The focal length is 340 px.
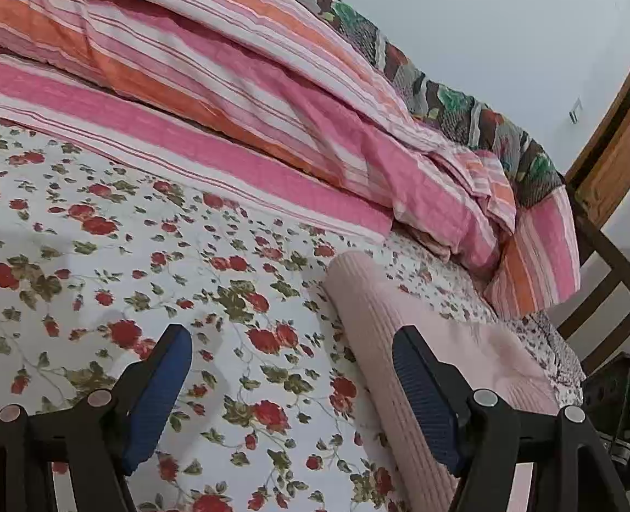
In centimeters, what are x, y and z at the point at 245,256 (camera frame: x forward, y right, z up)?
(28.6, -6.0, -0.1)

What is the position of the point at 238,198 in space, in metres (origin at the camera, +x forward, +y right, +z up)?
(0.346, -0.081, 0.061)

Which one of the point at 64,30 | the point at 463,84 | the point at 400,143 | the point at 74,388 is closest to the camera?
the point at 74,388

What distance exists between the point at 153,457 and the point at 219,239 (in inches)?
7.81

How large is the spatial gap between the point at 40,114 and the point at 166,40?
0.157 metres

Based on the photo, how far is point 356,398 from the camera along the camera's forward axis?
0.739 feet

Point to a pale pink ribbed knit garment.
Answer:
(459, 344)

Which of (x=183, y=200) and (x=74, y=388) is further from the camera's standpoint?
(x=183, y=200)

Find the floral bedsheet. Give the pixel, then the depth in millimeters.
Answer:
(23, 300), 124 millimeters

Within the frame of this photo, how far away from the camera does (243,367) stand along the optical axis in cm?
19.3

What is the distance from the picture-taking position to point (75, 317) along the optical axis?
14.2cm

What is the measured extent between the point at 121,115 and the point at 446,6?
2.233ft

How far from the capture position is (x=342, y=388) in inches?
8.91

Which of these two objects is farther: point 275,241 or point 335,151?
point 335,151

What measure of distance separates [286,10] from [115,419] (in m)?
0.459

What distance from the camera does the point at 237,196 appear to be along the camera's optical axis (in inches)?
13.62

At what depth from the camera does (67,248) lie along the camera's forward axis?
16.9 centimetres

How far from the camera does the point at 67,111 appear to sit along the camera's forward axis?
0.827 feet

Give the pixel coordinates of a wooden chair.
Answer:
(628,278)

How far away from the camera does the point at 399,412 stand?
0.636 feet
